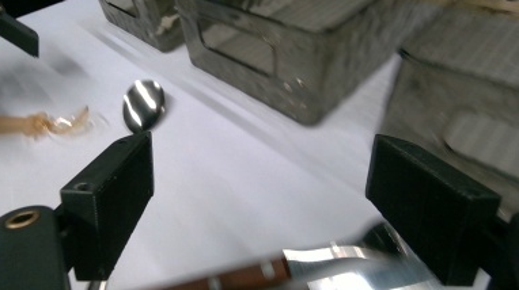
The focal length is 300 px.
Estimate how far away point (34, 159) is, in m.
0.23
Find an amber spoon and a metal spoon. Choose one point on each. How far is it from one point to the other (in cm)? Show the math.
Amber spoon: at (18, 125), depth ≈ 24.9 cm
Metal spoon: at (143, 105), depth ≈ 24.2 cm
Offset in the image plane ≈ 11.0 cm
Depth offset = 24.9 - 24.2 = 0.7 cm
Straight-line distance = √(offset in the image plane² + depth offset²) = √(11.0² + 0.7²) = 11.0 cm
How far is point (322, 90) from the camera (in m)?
0.20
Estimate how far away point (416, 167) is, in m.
0.07
